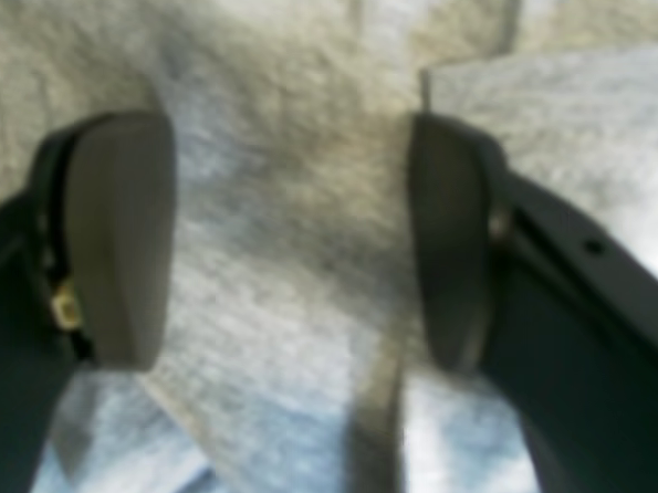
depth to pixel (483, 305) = 3.4 inches
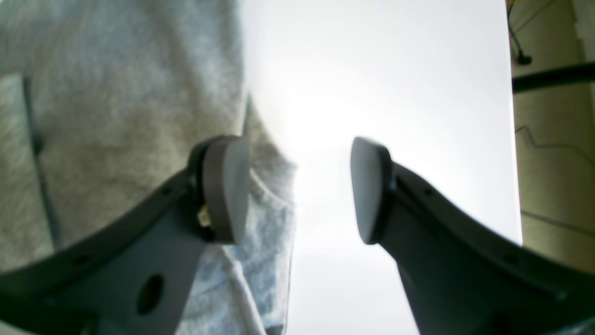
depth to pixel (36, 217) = 5.8 inches
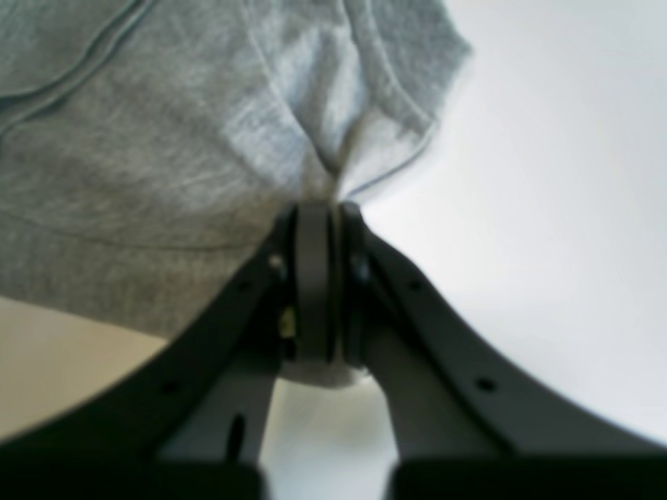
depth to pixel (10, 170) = 5.1 inches
